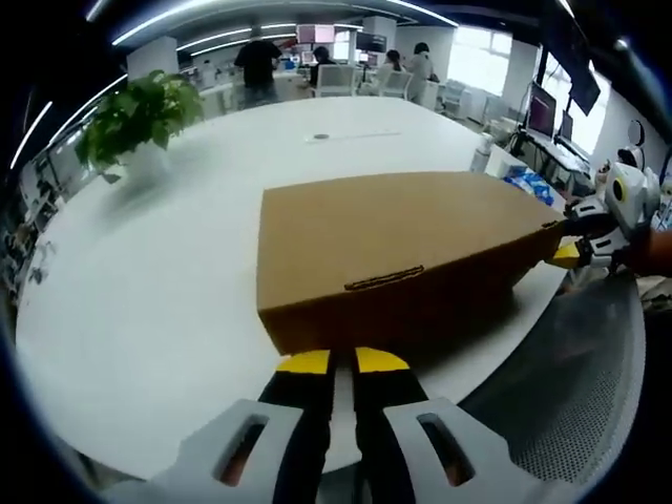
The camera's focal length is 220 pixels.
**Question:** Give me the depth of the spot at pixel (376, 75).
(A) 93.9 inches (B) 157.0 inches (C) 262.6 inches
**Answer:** A

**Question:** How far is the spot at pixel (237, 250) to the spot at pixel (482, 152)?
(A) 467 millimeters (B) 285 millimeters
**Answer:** A

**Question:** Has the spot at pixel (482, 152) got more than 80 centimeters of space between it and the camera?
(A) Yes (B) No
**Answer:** B

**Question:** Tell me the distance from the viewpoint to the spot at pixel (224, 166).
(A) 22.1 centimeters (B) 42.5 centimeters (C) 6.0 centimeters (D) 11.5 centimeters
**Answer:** B

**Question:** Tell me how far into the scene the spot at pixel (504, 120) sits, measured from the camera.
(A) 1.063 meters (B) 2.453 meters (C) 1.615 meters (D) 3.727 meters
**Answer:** C

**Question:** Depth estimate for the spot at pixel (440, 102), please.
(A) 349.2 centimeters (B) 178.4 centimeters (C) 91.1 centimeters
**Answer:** A

